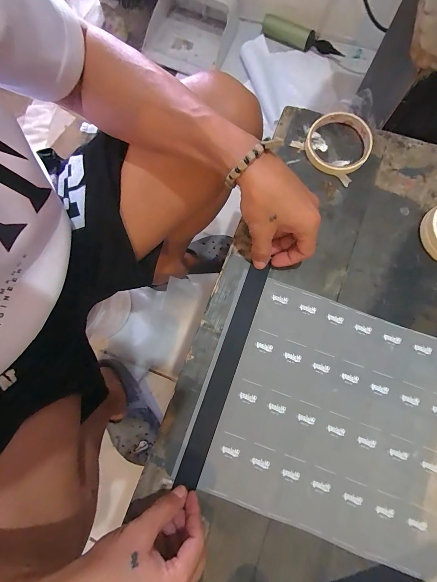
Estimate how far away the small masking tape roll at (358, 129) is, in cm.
36.9
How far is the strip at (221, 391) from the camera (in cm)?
32.9
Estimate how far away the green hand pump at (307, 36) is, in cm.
87.7
